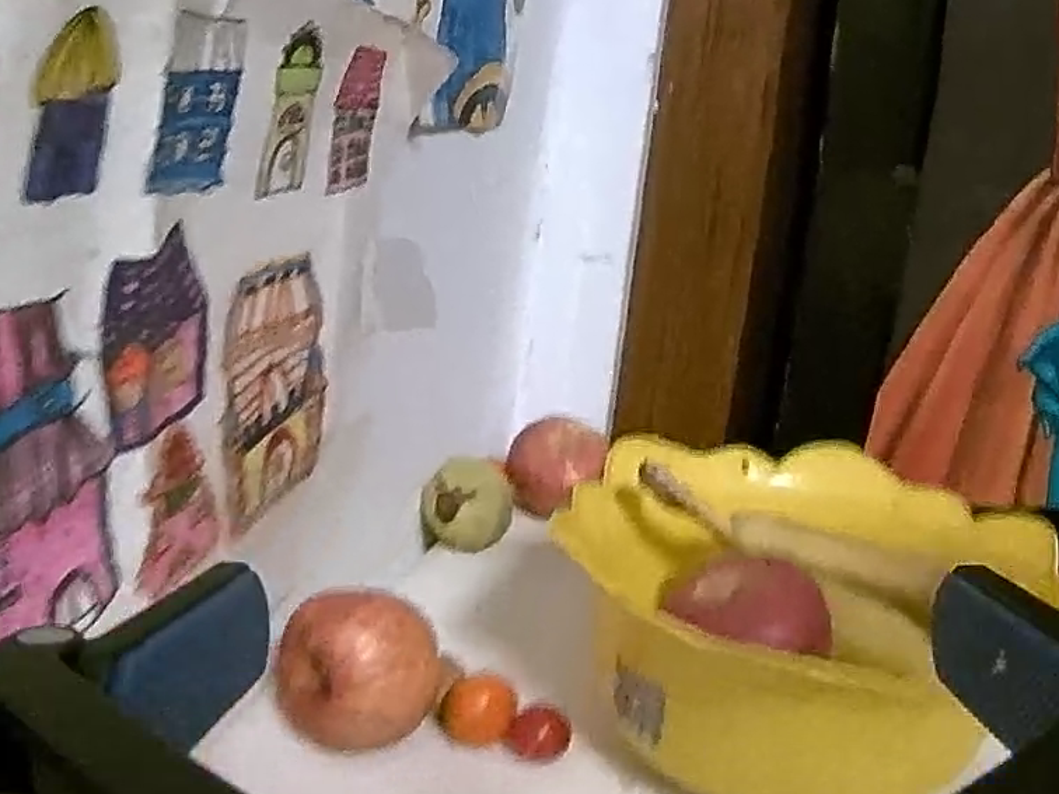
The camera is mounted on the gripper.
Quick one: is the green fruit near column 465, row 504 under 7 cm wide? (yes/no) yes
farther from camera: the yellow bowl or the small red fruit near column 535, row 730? the small red fruit
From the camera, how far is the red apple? 35.2 cm
